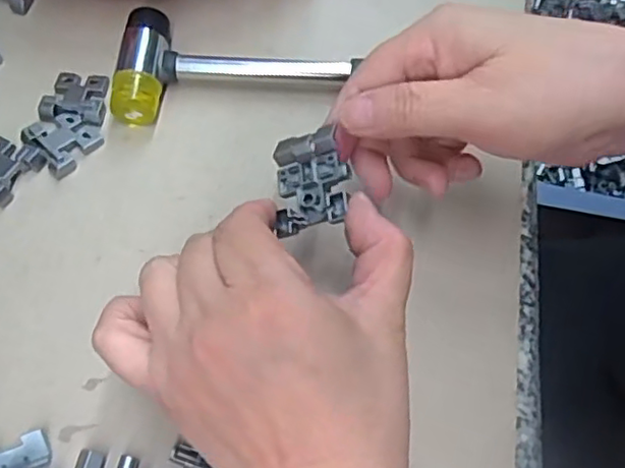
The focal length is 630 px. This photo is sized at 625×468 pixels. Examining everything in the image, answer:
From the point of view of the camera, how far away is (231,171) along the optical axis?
1.014ft

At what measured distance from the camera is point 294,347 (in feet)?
0.62

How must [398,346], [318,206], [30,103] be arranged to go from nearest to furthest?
[398,346] → [318,206] → [30,103]

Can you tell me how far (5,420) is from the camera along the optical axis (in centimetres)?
25.0

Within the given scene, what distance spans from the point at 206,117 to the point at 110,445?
6.46 inches

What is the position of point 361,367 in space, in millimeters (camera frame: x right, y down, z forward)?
(15, 41, 197)

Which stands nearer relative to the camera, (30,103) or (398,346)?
(398,346)

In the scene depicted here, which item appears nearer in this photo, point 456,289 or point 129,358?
point 129,358

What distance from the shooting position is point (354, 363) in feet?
0.64

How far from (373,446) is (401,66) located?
0.14 meters

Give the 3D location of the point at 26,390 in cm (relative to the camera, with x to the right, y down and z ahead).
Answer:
(-11.9, 6.5, 25.7)

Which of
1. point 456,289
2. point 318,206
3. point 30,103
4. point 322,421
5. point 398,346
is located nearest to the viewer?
point 322,421

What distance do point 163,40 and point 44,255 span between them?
0.409 feet

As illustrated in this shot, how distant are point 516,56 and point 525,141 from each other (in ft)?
0.10

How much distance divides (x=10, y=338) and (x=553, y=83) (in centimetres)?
23.8

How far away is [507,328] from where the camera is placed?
28.1cm

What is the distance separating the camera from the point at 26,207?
0.966 ft

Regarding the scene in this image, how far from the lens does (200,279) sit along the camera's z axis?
0.21m

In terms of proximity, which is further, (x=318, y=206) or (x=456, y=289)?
(x=456, y=289)

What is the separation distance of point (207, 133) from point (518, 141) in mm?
156

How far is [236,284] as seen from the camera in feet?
0.64

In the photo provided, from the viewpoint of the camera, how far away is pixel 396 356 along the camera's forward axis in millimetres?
211

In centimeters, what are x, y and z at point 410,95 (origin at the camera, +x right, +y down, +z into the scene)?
(3.6, -5.1, 23.4)
